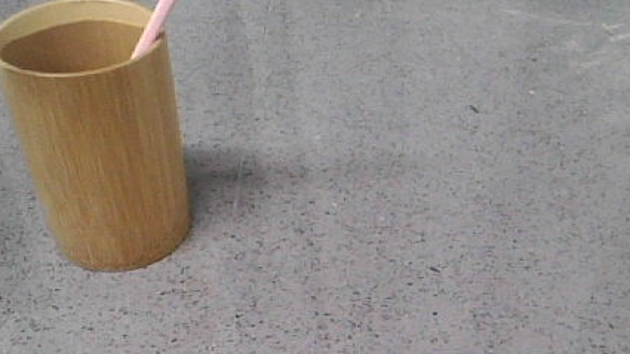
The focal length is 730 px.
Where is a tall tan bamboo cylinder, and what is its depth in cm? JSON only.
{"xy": [95, 117], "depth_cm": 34.0}
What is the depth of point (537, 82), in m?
0.58
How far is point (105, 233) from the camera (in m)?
0.39
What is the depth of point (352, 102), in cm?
55.0
